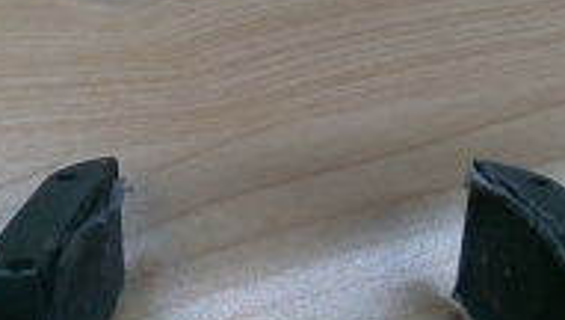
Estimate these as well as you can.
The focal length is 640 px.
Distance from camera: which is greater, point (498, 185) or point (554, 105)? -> point (554, 105)
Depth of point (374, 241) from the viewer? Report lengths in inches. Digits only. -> 4.6
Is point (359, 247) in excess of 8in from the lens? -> no
